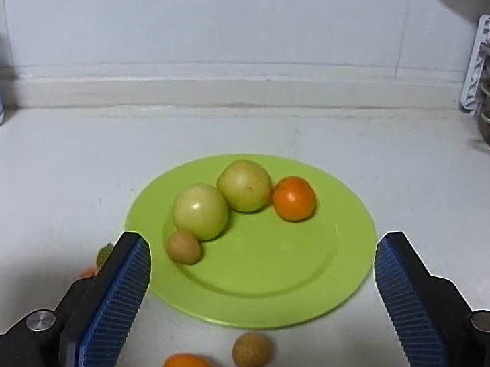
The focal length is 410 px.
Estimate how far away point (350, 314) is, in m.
0.292
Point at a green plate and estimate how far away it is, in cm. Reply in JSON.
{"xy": [269, 272], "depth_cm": 32.3}
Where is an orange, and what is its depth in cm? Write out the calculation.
Position in the image: (291, 196)
Edges: (283, 178), (304, 219)
Span in the image = sqrt((304 - 283)**2 + (219 - 178)**2) = 46 px
Physical span ~ 4.2 cm
Distance = focal length * physical span / span in the image = 410 * 4.2 / 46 = 37.4 cm
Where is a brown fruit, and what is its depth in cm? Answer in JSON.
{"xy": [250, 353], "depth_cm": 23.9}
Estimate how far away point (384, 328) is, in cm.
28.0
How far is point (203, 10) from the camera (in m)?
0.535
